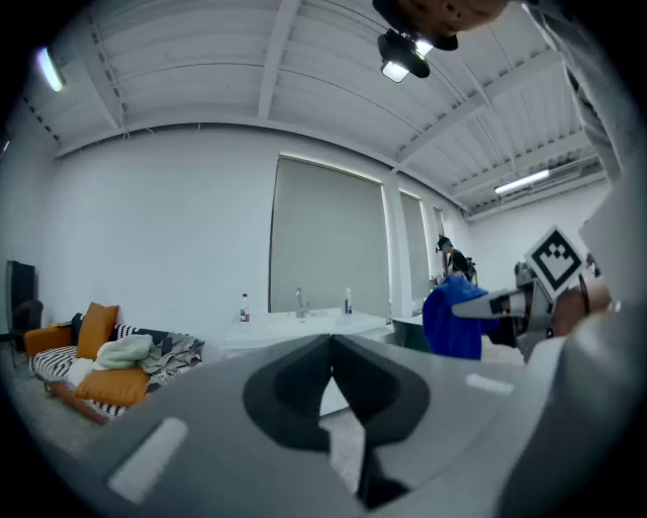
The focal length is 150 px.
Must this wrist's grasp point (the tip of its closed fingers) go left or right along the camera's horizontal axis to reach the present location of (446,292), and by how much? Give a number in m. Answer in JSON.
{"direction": "right", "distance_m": 0.182}

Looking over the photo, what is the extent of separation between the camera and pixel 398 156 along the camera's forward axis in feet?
6.369

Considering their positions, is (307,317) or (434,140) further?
(434,140)

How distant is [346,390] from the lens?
0.084m

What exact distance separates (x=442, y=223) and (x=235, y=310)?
4.079 m

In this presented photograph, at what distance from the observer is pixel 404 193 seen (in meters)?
2.472

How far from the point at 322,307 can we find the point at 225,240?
3.655 feet

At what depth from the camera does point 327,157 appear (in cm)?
173.0

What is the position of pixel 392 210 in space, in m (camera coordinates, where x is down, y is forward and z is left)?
(-0.688, 2.049, -0.951)

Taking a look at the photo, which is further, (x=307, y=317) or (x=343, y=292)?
(x=343, y=292)

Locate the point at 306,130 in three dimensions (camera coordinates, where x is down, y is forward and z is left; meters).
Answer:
(-1.432, 1.393, 0.223)

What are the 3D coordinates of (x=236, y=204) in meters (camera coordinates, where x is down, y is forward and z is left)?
(-0.478, 1.199, 0.808)

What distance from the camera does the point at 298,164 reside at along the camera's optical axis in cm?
167.2

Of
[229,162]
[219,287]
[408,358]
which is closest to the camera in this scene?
[408,358]

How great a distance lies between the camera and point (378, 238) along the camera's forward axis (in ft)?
6.579

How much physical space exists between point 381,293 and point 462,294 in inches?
72.33

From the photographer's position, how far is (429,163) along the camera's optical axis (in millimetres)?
2058

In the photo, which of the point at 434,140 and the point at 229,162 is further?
the point at 434,140

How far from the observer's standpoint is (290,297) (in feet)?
4.677

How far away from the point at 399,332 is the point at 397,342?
122 millimetres

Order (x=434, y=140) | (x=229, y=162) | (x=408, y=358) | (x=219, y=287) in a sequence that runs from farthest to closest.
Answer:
(x=434, y=140) → (x=229, y=162) → (x=219, y=287) → (x=408, y=358)

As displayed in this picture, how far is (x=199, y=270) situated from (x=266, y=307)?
24.49 inches

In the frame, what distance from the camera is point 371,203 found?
2059 mm

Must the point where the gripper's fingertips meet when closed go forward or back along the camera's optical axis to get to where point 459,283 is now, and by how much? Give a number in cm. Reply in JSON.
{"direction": "forward", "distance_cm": 8.0}

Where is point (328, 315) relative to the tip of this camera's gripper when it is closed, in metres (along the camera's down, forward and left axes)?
(0.433, 1.148, -0.002)

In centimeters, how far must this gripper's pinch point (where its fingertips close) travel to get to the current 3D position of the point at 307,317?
119.1

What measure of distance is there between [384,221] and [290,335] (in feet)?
6.437
